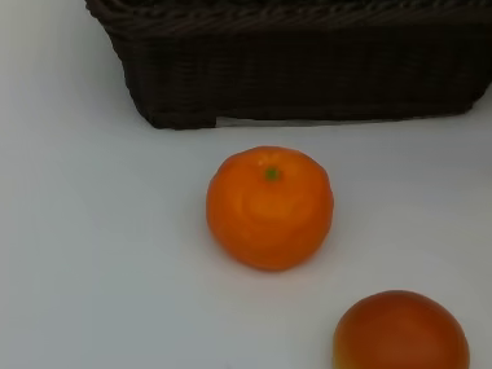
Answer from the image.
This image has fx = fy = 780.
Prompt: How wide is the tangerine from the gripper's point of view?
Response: 2.7 inches

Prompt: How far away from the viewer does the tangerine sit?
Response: 16.2 inches

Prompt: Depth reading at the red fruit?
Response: 14.0 inches

